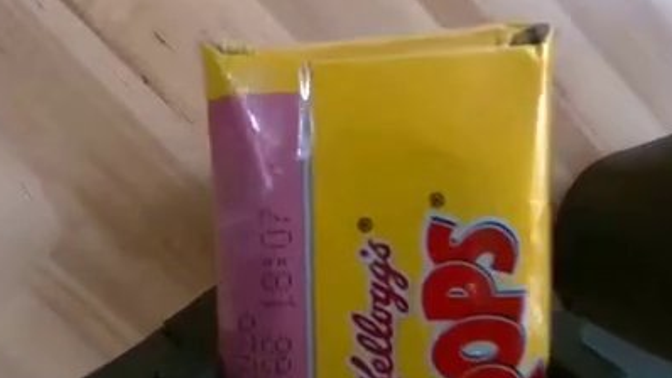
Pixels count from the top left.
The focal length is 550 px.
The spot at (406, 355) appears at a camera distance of 65 mm.
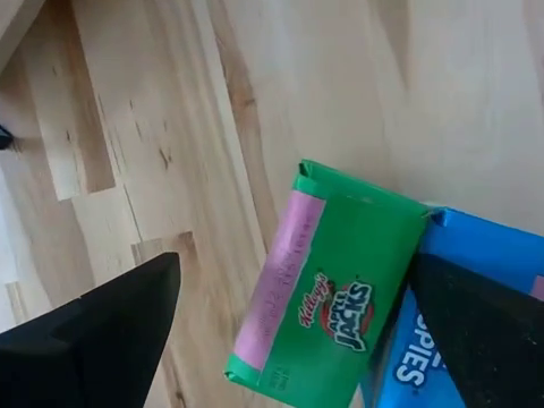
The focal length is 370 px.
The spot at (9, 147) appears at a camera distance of 250 mm.
